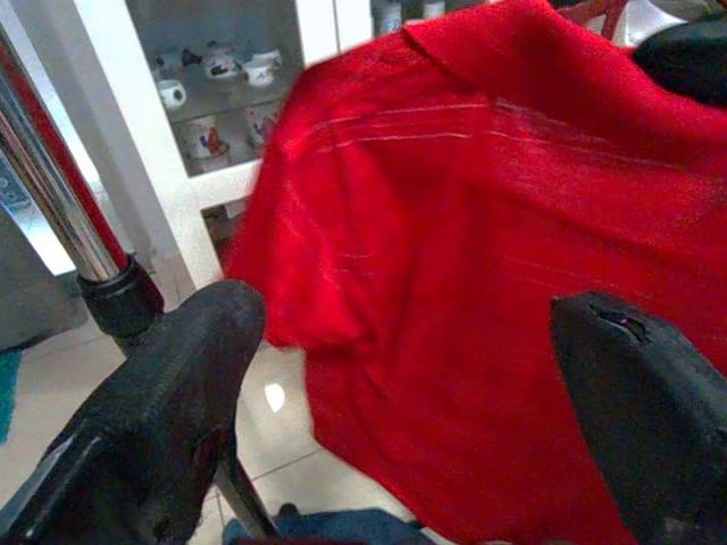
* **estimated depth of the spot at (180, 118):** 752 millimeters
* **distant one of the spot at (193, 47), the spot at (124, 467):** the spot at (193, 47)
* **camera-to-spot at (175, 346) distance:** 71 millimeters
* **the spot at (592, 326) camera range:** 83 millimeters
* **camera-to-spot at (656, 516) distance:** 68 millimeters
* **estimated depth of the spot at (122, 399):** 62 millimeters
